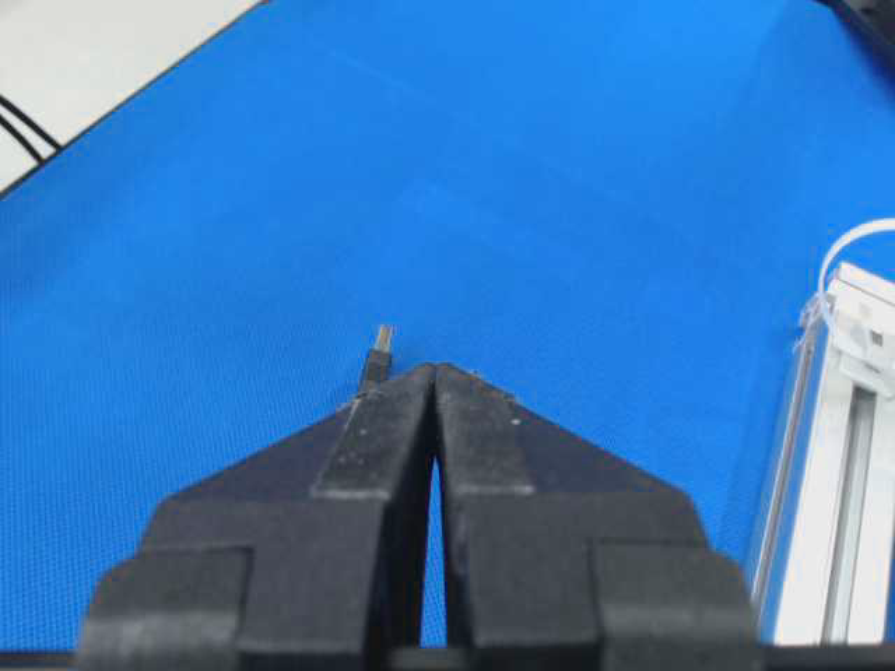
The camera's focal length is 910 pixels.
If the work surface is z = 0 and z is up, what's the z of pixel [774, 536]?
0.6 in
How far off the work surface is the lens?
8.8 in
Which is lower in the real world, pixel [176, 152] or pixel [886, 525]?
pixel [176, 152]
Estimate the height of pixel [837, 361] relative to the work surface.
1.1 in
